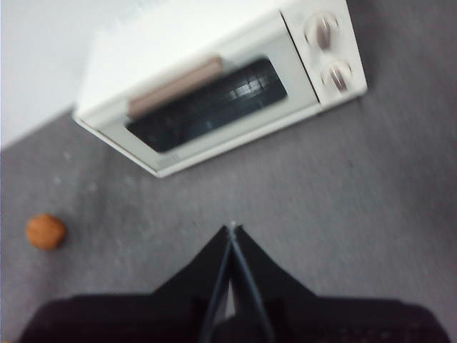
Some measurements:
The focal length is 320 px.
From the image, the width of the potato located at column 46, row 231 is estimated at 7.4 centimeters.
